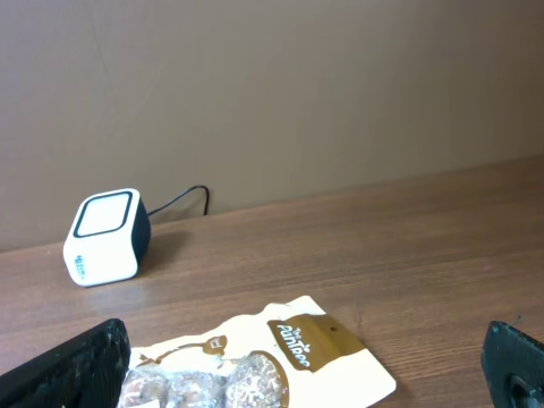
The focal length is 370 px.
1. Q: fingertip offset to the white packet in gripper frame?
Roughly 2.1 centimeters left, 16.3 centimeters down and 14.2 centimeters forward.
